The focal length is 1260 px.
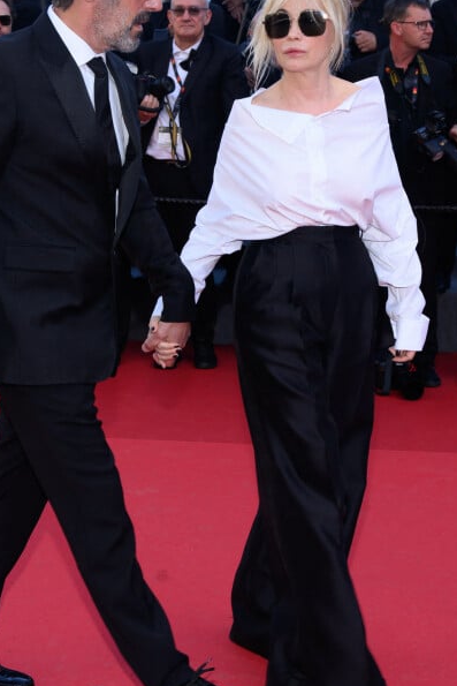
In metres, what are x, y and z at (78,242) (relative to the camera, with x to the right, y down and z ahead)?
(-0.32, -0.21, 2.69)

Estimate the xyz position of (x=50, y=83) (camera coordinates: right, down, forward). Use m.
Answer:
(-0.37, -0.54, 2.62)

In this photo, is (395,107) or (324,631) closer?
(324,631)

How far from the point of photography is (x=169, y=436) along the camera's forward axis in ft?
18.2

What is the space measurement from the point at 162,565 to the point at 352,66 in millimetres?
3261

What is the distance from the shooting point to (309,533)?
303cm

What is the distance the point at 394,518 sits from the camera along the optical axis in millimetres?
4438

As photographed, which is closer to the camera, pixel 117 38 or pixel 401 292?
pixel 117 38

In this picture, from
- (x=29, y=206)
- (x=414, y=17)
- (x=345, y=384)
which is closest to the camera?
(x=29, y=206)

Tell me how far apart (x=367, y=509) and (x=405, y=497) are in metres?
0.22

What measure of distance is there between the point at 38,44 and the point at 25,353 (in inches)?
25.7

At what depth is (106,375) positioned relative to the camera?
275cm

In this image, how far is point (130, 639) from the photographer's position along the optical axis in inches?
106

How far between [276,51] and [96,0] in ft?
1.80

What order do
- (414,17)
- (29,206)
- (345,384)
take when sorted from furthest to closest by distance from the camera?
(414,17), (345,384), (29,206)

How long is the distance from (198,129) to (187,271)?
3862 mm

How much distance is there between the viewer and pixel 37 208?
104 inches

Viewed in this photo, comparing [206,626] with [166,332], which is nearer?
[166,332]

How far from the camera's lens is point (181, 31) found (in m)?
6.69

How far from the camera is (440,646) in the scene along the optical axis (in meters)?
3.40

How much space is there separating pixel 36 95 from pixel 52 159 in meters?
0.14

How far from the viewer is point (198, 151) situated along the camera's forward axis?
266 inches

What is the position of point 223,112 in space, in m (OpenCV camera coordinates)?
(-0.02, -1.24, 6.75)
